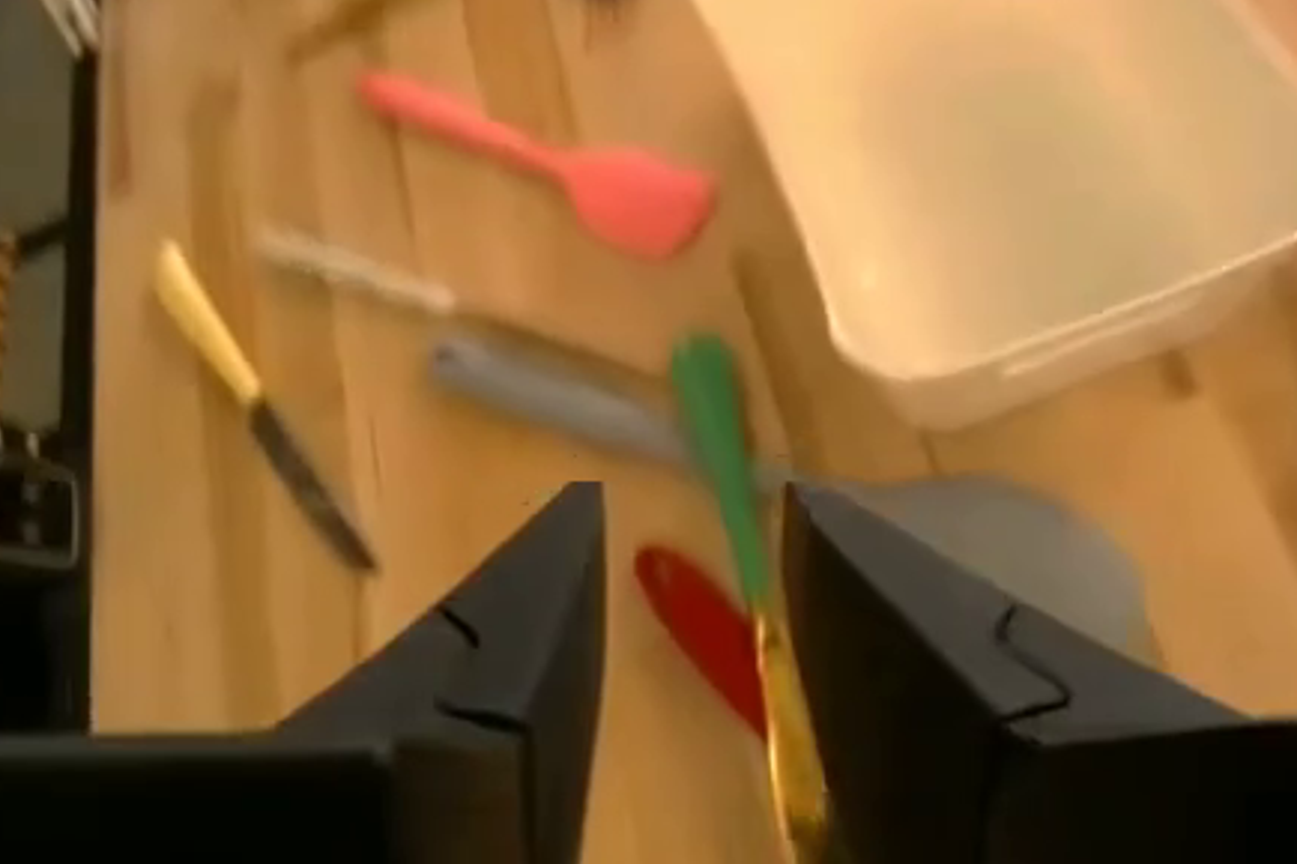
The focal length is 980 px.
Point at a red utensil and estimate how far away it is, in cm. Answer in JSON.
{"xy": [709, 638], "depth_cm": 33.0}
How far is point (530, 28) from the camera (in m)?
0.464
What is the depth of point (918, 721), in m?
0.071
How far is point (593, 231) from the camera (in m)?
0.410
